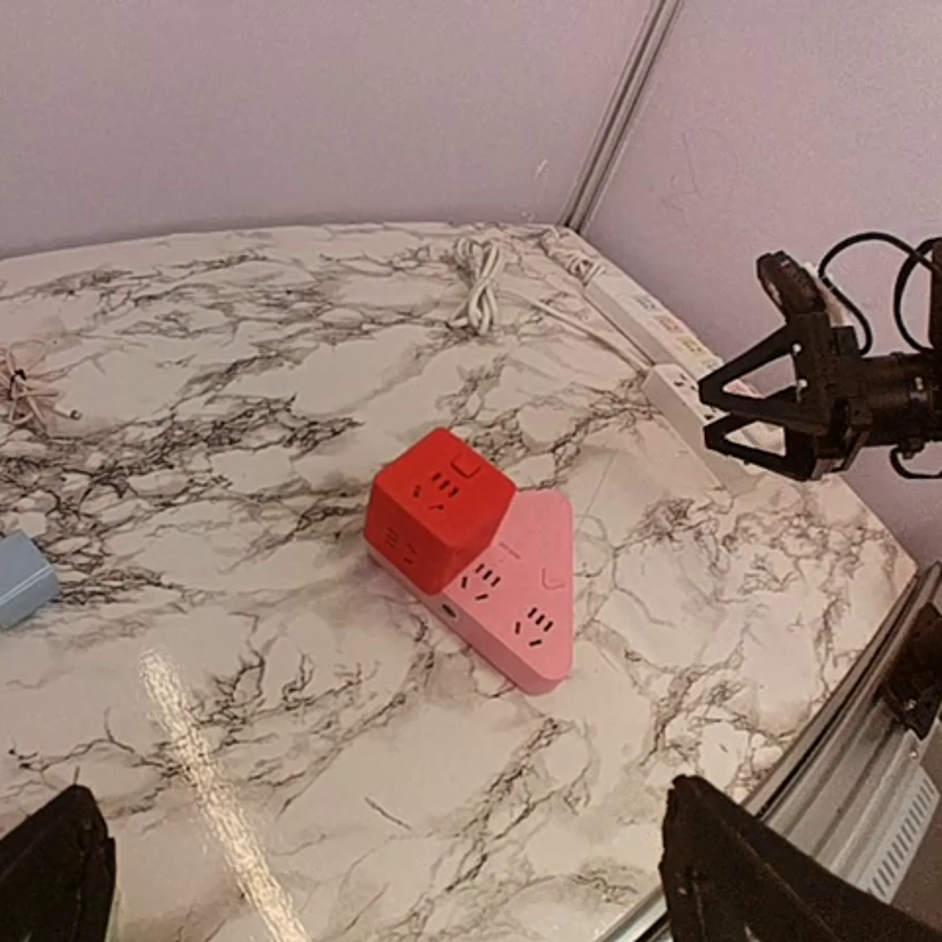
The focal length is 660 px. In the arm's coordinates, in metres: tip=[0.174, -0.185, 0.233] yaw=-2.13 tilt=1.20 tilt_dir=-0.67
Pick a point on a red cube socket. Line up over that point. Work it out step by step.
Red cube socket: at (438, 505)
Spot straight below the gripper: (258, 932)
Offset right in the picture ~ 0.068 m
Offset up in the picture ~ 0.206 m
Picture right, in the arm's axes = (cos(yaw), sin(yaw)) = (cos(-2.13), sin(-2.13)) = (-0.531, -0.848)
Picture up, in the arm's axes = (-sin(yaw), cos(yaw)) = (0.848, -0.531)
Move = offset right * picture right + offset up * picture up = 0.068 * (-0.531, -0.848) + 0.206 * (0.848, -0.531) = (0.139, -0.167) m
New position = tip + move = (0.174, -0.185) + (0.139, -0.167) = (0.313, -0.352) m
Distance to move = sqrt(0.139**2 + (-0.167)**2) = 0.217 m
Lined up before the move (within 0.02 m)? 0.217 >= 0.02, so no
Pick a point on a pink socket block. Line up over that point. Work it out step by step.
Pink socket block: at (509, 603)
Spot straight below the gripper: (258, 932)
Offset right in the picture ~ 0.129 m
Offset up in the picture ~ 0.187 m
Picture right, in the arm's axes = (cos(yaw), sin(yaw)) = (cos(-2.13), sin(-2.13)) = (-0.531, -0.848)
Picture up, in the arm's axes = (-sin(yaw), cos(yaw)) = (0.848, -0.531)
Move = offset right * picture right + offset up * picture up = 0.129 * (-0.531, -0.848) + 0.187 * (0.848, -0.531) = (0.090, -0.209) m
New position = tip + move = (0.174, -0.185) + (0.090, -0.209) = (0.264, -0.394) m
Distance to move = sqrt(0.090**2 + (-0.209)**2) = 0.228 m
Lined up before the move (within 0.02 m)? 0.228 >= 0.02, so no
